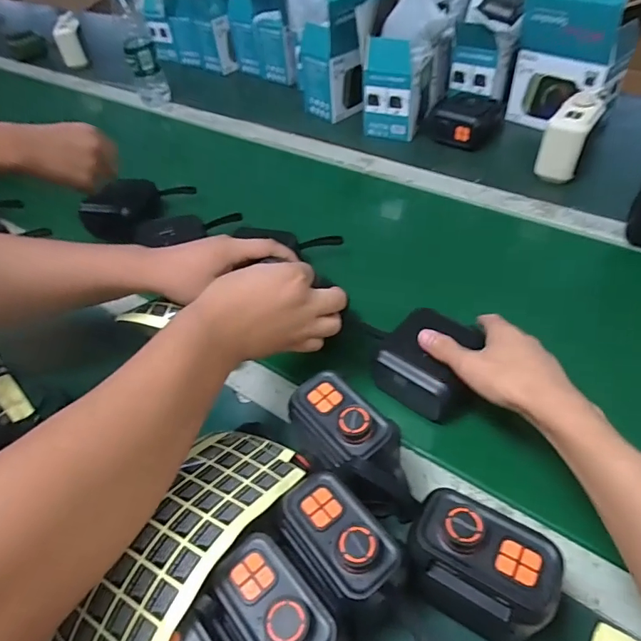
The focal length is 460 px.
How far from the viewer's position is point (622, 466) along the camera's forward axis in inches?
10.78

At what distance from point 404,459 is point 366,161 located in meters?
0.528

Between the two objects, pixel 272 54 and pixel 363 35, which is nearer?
pixel 363 35

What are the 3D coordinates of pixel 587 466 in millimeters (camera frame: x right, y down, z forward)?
(168, 92, 289)

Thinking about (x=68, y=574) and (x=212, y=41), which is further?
(x=212, y=41)

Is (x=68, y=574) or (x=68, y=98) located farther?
(x=68, y=98)

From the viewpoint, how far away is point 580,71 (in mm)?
706

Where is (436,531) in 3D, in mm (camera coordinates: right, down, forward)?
(72, 132, 284)

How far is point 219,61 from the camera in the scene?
1080 mm

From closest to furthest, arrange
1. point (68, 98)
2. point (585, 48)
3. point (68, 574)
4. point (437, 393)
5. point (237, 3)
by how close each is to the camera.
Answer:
1. point (68, 574)
2. point (437, 393)
3. point (585, 48)
4. point (237, 3)
5. point (68, 98)

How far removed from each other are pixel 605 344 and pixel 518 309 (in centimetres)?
14.5

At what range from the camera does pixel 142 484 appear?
0.250 metres

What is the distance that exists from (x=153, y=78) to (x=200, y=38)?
0.165 m

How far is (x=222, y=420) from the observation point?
0.443 meters

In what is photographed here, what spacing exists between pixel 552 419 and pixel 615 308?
49.9 cm

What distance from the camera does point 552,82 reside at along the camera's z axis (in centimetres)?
74.3

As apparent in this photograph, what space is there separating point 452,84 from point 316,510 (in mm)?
791

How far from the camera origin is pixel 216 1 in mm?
989

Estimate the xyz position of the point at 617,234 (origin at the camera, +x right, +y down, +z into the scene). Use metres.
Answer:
(0.382, -0.109, 0.602)

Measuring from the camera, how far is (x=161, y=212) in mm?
718

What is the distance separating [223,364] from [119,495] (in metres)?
0.120

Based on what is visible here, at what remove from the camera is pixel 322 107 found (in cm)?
87.5

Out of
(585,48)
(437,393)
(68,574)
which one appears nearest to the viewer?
(68,574)
